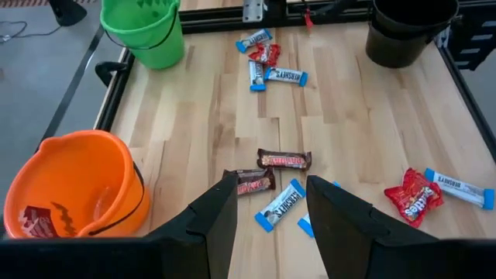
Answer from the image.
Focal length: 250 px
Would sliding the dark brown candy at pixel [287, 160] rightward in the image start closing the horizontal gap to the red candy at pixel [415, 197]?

yes

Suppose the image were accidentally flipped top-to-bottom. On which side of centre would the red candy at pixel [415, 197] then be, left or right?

right

